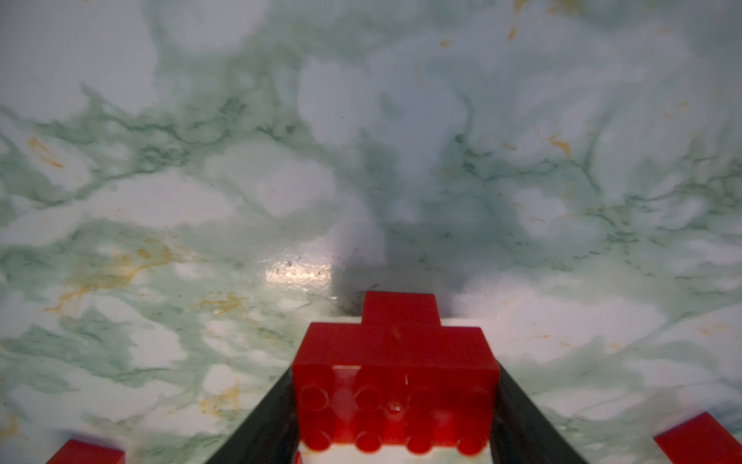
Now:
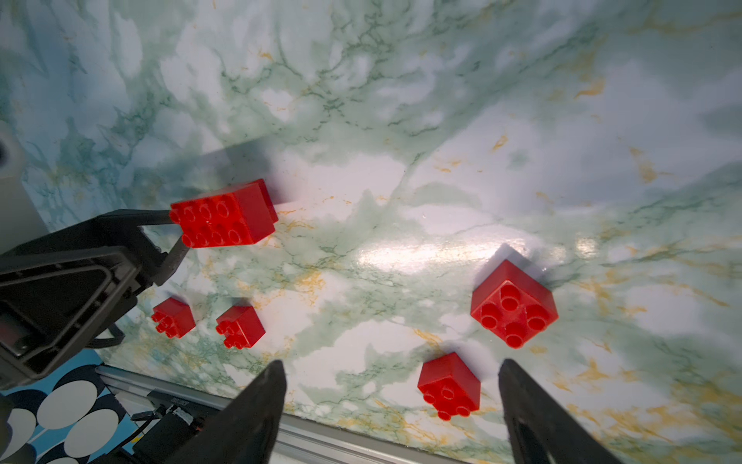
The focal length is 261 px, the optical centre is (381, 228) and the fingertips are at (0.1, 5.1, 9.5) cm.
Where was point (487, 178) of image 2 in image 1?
[739, 346]
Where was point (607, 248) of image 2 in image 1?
out of view
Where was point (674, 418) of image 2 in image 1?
out of view
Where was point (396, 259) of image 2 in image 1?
[587, 406]
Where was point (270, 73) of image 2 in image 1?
[551, 170]
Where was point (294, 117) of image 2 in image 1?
[553, 236]
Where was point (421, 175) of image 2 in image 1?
[677, 332]
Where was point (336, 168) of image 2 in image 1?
[576, 306]
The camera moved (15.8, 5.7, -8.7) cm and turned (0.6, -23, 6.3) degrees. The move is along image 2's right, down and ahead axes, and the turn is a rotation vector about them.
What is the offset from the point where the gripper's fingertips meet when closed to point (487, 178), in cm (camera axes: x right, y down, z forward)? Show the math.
Same point in image 1: (739, 346)
Lens distortion: small
Without the rotation = (739, 346) rotated by (-0.6, 23, -6.3) degrees = (1568, 430)
Parallax in x = 1568 - 487 = 1081 px
Pixels from centre = 1568 - 381 = 1187 px
Depth = (focal length * move right - pixels from centre * move ahead) / parallax = (261 * 15.8 - 1187 * (-8.7)) / 1081 = (4123.8 - (-10326.9)) / 1081 = 14450.7 / 1081 = 13.4 cm
Right of the camera = (x - centre x) * depth / focal length = (487 - 381) * 13.4 / 261 = 5.4 cm
Down from the camera = (y - centre y) * depth / focal length = (178 - 228) * 13.4 / 261 = -2.6 cm
Offset = (right, down, depth) - fingertips = (5.4, -2.6, 13.4) - (0.1, 5.1, 9.5) = (5.3, -7.7, 3.9) cm
Between the fingers? no
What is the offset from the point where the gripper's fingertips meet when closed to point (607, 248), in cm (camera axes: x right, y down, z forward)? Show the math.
Same point in image 1: out of view, so can't triangulate
Estimated depth ~ 12.6 cm
Right of the camera = (x - centre x) * depth / focal length = (607 - 381) * 12.6 / 261 = 10.9 cm
Down from the camera = (y - centre y) * depth / focal length = (248 - 228) * 12.6 / 261 = 1.0 cm
Offset = (right, down, depth) - fingertips = (10.9, 1.0, 12.6) - (0.1, 5.1, 9.5) = (10.8, -4.1, 3.1) cm
Between the fingers? no
